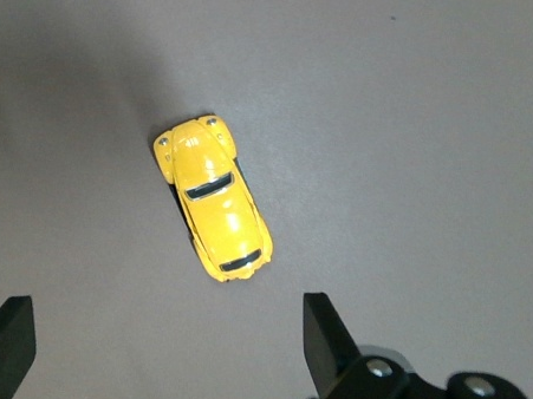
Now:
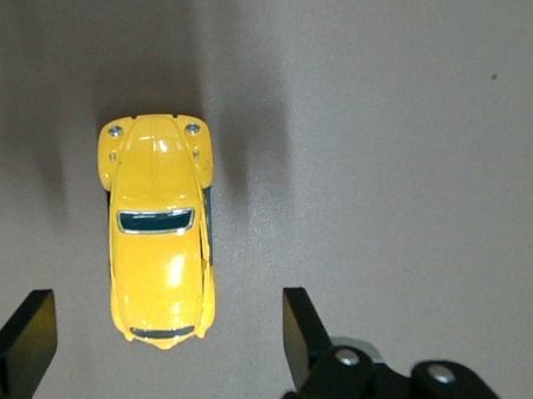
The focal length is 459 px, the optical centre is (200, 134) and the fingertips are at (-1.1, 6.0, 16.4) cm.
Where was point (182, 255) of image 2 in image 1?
[235, 204]
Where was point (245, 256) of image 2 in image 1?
[277, 198]
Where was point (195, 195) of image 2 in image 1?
[229, 163]
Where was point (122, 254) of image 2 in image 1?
[196, 215]
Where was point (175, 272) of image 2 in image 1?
[234, 216]
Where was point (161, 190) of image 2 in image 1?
[206, 168]
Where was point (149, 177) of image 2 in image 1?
[196, 162]
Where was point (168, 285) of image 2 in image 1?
[233, 226]
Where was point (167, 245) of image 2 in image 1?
[223, 200]
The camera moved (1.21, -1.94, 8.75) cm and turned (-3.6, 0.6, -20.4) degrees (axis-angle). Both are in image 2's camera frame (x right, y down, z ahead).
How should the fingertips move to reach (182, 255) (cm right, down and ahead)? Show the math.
Match in image 1: (235, 204)
Lens distortion: small
With the camera's turn undone = (235, 204) rotated by (3.6, -0.6, 20.4) degrees = (209, 182)
Parallax in y = 182 - 255 = -73 px
Pixels from centre = 182 - 134 = 48 px
Depth = (focal length * move down - pixels from centre * move ahead) / parallax = (459 * (-1.94) - 48 * 8.75) / (-73) = (-890.46 - 420) / (-73) = -1310.46 / (-73) = 18.0 cm
Right of the camera = (x - centre x) * depth / focal length = (182 - 200) * 18.0 / 459 = -0.7 cm
Down from the camera = (y - centre y) * depth / focal length = (255 - 134) * 18.0 / 459 = 4.7 cm
From the fingertips = (right, down, depth) - fingertips = (-0.7, 4.7, 18.0) - (-1.1, 6.0, 16.4) = (0.4, -1.3, 1.6) cm
Would the fingertips close on that exact spot? no
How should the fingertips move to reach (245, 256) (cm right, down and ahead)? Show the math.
Match in image 1: (277, 198)
Lens distortion: small
With the camera's turn undone = (277, 198) rotated by (3.6, -0.6, 20.4) degrees = (250, 191)
Parallax in y = 191 - 256 = -65 px
Pixels from centre = 191 - 134 = 57 px
Depth = (focal length * move down - pixels from centre * move ahead) / parallax = (459 * (-1.94) - 57 * 8.75) / (-65) = (-890.46 - 498.75) / (-65) = -1389.21 / (-65) = 21.4 cm
Right of the camera = (x - centre x) * depth / focal length = (245 - 200) * 21.4 / 459 = 2.1 cm
Down from the camera = (y - centre y) * depth / focal length = (256 - 134) * 21.4 / 459 = 5.7 cm
From the fingertips = (right, down, depth) - fingertips = (2.1, 5.7, 21.4) - (-1.1, 6.0, 16.4) = (3.2, -0.3, 5.0) cm
Would the fingertips close on that exact spot? no
